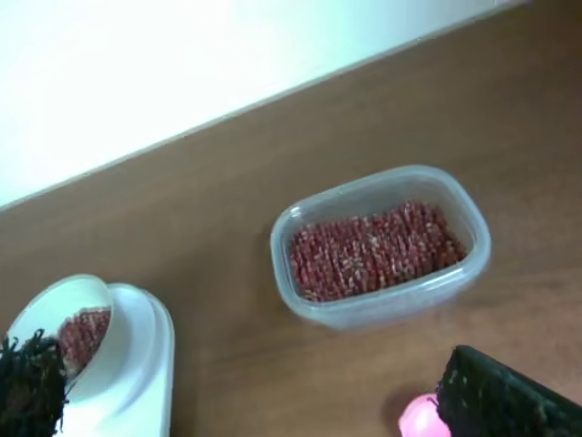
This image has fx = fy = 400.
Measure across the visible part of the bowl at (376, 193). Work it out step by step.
Actual span ~ 16.0 cm
Edges: (276, 283), (481, 215)
Span in pixels = sqrt((481 - 276)**2 + (283 - 215)**2) = 216 px
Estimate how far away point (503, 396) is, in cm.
7.4
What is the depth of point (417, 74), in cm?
53.9
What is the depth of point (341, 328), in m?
0.346
